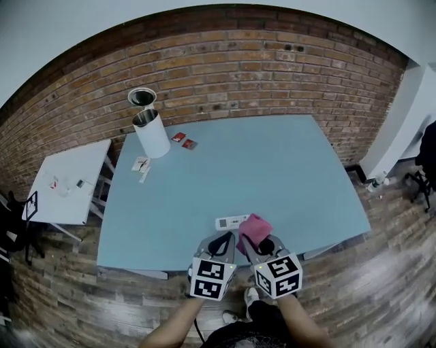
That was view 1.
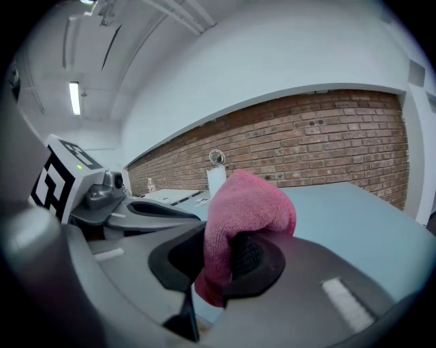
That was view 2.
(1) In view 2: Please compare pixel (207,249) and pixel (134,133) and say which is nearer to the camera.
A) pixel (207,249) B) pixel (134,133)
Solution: A
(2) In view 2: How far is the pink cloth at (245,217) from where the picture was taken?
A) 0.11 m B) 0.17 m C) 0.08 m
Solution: C
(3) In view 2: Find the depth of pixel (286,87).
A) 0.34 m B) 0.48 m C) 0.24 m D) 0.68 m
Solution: B
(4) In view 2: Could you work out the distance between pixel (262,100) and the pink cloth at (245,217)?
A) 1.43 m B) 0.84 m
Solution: B
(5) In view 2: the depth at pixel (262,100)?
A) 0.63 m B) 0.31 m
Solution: A
